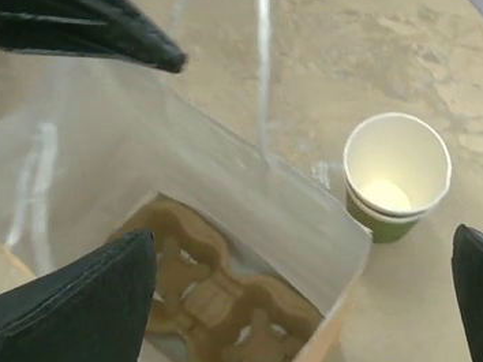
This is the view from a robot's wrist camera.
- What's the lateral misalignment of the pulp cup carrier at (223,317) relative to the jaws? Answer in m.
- 0.073 m to the left.
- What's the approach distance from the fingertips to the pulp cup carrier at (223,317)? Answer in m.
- Something like 0.121 m.
